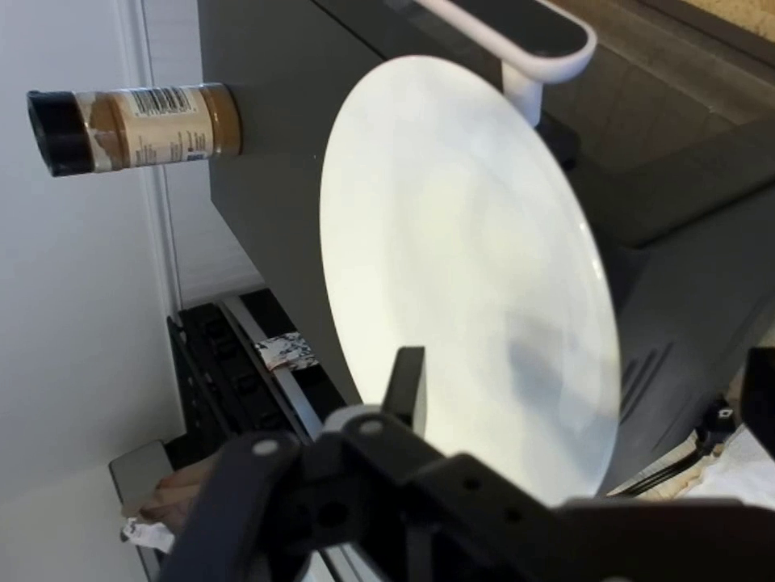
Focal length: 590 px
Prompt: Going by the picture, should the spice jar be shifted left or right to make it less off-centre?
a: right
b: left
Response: a

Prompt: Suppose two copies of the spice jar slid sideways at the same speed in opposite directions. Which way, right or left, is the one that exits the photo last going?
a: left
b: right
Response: b

